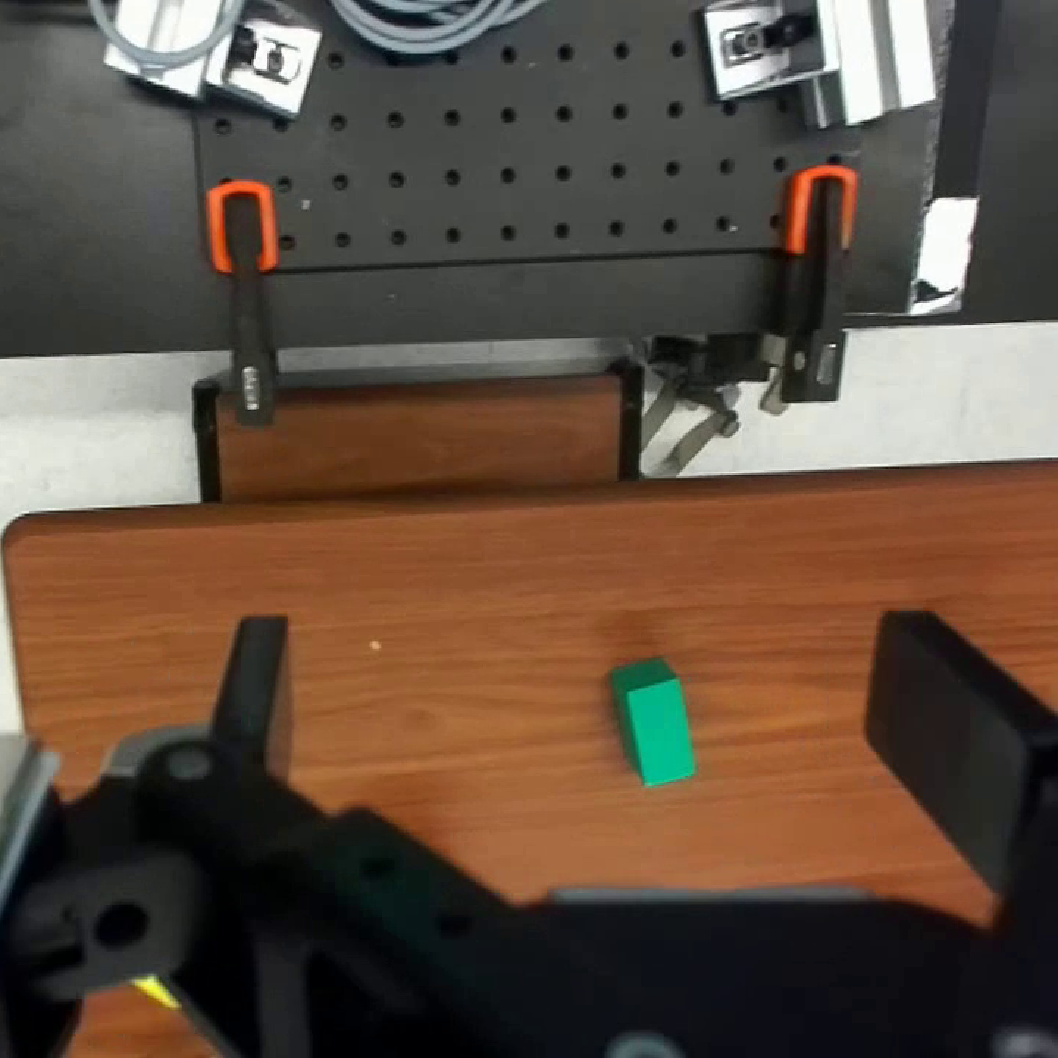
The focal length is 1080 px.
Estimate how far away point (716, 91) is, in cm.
49.6
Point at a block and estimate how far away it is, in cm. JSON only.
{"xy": [650, 707], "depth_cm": 59.4}
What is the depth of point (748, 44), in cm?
49.1
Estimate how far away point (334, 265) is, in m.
0.510
